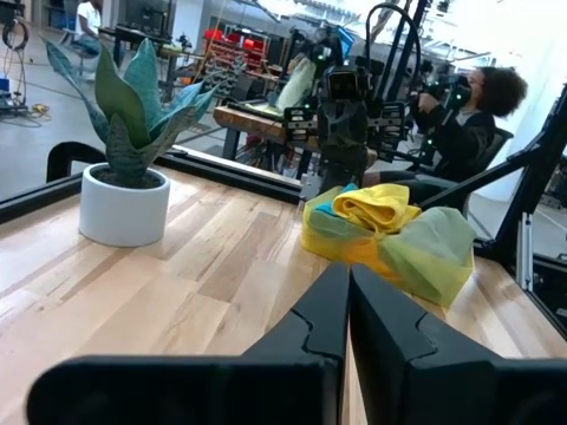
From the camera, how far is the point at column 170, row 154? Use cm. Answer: Approximately 85 cm.
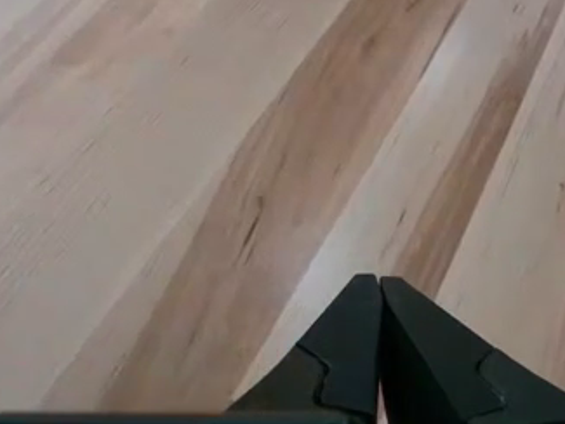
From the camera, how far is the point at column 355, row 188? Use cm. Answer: Approximately 21 cm.
